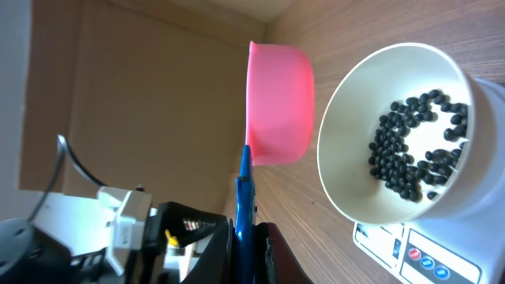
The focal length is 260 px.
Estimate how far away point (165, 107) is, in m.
0.901
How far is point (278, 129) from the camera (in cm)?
13.4
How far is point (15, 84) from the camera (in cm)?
81.1
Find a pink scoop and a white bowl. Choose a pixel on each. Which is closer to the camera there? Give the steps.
Pink scoop: pixel (279, 101), depth: about 13.3 cm
White bowl: pixel (407, 69), depth: about 24.9 cm
Depths: 13.3 < 24.9
Closer: pink scoop
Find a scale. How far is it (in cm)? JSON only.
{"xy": [447, 249], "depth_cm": 23.2}
